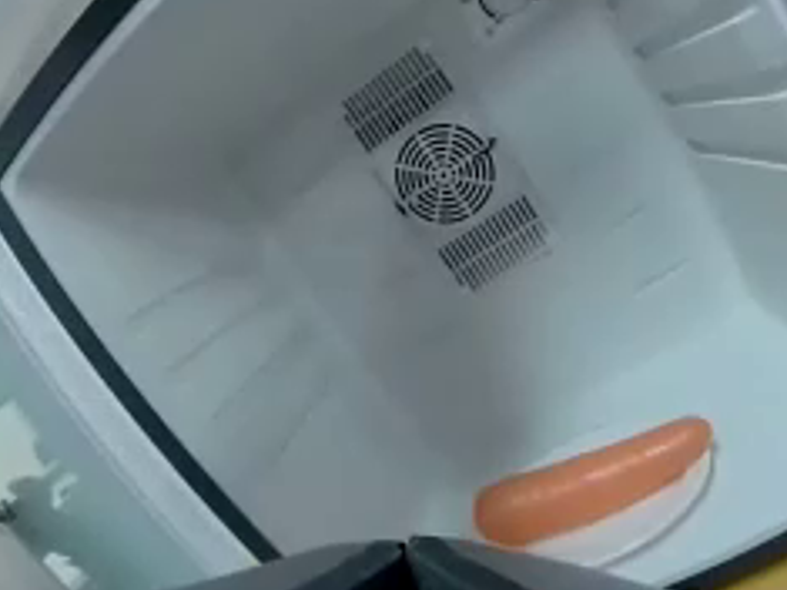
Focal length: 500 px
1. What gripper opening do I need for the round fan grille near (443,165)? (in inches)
3.2 inches.
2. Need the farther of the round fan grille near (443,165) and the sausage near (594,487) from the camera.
The round fan grille.
